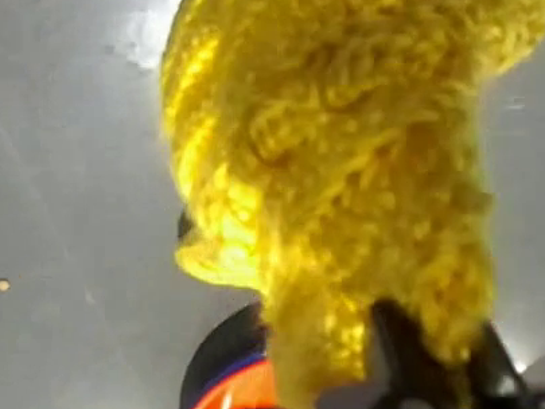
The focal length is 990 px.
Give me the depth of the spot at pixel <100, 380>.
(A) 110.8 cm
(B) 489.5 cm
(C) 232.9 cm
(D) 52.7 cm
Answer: (D)
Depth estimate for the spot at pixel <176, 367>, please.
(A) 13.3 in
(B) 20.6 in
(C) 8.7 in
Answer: (B)
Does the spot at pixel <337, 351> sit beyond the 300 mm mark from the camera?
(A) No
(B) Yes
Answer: (A)
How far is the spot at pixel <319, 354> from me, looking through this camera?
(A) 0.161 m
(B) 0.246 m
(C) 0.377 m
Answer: (A)
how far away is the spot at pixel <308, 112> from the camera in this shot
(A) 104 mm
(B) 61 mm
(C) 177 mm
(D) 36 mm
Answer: (C)
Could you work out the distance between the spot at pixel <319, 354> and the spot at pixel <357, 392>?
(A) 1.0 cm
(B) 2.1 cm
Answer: (B)
